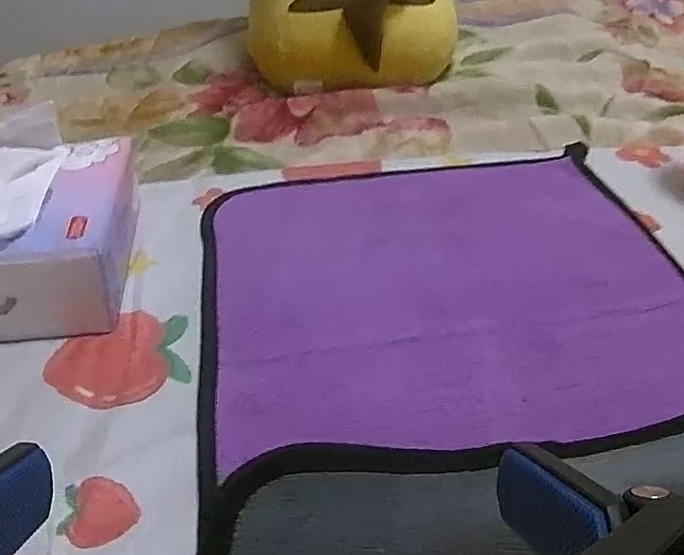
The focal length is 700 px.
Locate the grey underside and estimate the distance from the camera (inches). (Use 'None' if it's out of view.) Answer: (367, 530), 9.0 inches
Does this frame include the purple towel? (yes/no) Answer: yes
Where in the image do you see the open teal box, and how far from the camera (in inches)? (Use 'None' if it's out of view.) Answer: None
